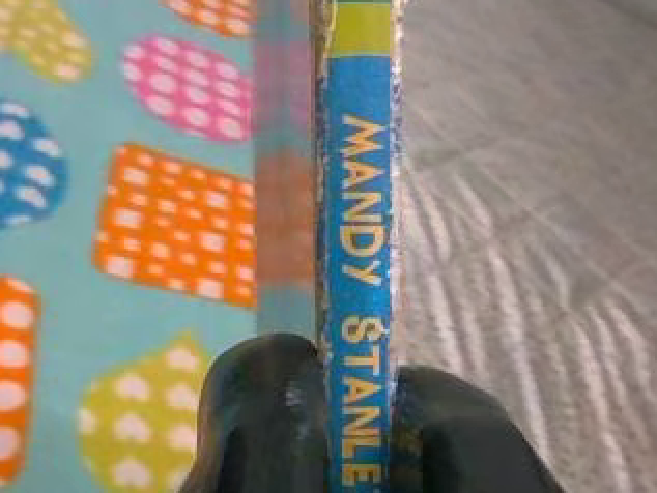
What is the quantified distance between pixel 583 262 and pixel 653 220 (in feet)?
0.637

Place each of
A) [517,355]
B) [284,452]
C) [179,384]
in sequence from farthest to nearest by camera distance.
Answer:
[517,355] → [179,384] → [284,452]

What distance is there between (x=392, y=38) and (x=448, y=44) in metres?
1.009

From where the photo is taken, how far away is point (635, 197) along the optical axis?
100.8 centimetres

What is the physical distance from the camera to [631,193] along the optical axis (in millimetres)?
1006

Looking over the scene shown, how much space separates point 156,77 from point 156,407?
33.4 cm

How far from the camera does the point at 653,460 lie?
26.38 inches

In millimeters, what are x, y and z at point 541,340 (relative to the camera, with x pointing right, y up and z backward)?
(181, -81, -717)

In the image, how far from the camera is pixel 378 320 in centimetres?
8.3

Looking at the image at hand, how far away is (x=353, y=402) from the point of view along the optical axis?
8.2 centimetres

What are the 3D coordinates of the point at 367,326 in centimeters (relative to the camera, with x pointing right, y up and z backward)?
(0.4, -0.8, -8.3)

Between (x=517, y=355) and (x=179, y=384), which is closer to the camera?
(x=179, y=384)

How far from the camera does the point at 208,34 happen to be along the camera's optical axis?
2.638 feet

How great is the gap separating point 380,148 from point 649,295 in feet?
2.757

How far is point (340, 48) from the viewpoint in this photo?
0.278 feet

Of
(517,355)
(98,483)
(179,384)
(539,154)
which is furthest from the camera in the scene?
(539,154)

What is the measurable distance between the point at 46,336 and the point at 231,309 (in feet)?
0.434

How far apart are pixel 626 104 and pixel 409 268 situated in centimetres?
65.5

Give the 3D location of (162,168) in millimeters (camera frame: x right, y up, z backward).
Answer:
(-125, 58, -642)

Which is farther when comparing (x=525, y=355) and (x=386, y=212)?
(x=525, y=355)

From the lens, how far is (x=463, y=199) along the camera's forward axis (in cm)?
81.8

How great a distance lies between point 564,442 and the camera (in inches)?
25.01
